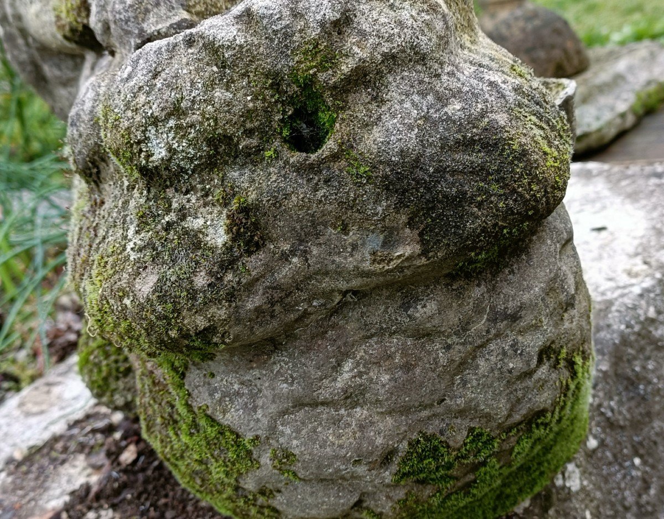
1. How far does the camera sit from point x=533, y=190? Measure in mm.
358
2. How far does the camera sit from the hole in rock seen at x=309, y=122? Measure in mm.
359
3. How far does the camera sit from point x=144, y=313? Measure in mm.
368
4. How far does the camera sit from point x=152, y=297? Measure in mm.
365
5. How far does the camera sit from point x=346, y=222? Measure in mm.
355
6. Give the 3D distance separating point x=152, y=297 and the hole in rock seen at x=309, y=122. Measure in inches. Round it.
4
